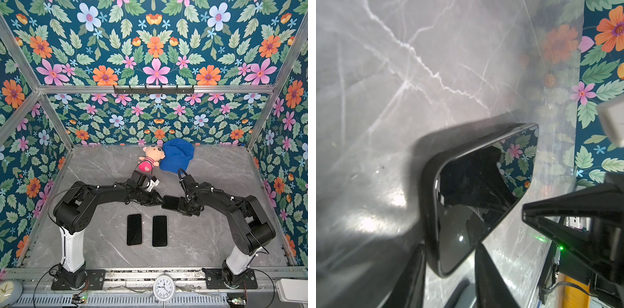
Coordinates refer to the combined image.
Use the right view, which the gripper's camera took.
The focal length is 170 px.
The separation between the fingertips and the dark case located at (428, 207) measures 3 cm.
